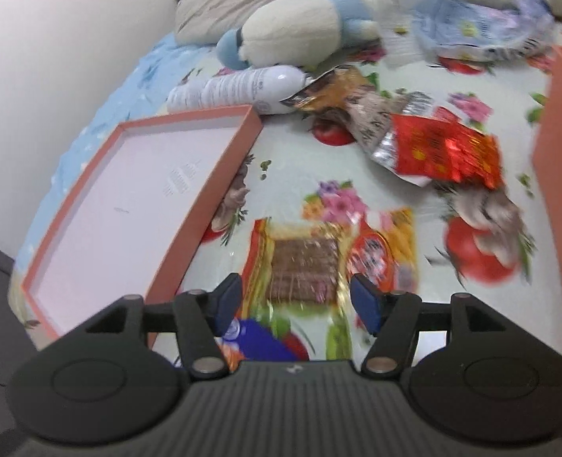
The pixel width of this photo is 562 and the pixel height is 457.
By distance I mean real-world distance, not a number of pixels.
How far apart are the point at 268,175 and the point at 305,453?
27.9 cm

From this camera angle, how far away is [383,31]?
0.303m

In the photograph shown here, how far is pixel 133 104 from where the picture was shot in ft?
1.874

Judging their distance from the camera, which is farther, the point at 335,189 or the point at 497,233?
the point at 335,189

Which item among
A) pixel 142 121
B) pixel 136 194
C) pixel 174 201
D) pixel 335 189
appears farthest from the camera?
pixel 142 121

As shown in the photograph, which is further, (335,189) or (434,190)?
(335,189)

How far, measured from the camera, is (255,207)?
286mm

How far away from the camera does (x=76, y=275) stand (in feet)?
1.117

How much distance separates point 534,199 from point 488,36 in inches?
10.16

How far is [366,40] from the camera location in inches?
12.76

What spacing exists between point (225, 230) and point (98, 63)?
53.05 inches

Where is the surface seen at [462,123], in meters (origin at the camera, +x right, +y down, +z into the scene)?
(0.174, -0.099, 0.231)

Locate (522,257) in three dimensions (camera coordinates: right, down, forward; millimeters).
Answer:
(181, 25, 167)

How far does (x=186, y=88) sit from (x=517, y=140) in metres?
0.415

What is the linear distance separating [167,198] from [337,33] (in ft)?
0.969

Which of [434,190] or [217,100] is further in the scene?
[217,100]

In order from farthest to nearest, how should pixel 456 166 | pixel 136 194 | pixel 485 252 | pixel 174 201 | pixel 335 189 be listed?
1. pixel 136 194
2. pixel 174 201
3. pixel 335 189
4. pixel 456 166
5. pixel 485 252

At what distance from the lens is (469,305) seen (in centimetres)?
7.6

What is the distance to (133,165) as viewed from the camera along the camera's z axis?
0.421 metres

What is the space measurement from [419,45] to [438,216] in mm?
251

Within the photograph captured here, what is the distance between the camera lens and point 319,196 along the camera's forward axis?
0.868ft

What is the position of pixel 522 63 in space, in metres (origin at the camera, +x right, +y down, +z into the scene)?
(0.315, -0.212, 0.242)

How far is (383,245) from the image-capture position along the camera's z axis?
0.717ft
